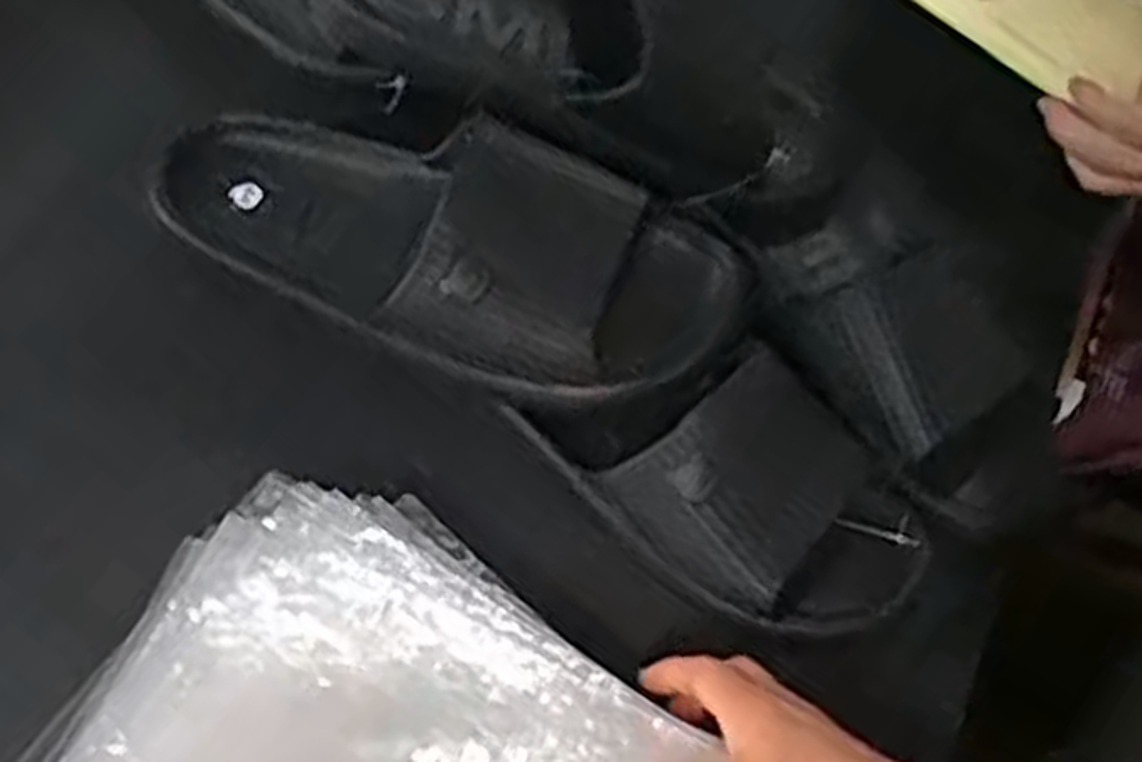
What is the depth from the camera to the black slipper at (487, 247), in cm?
62.2
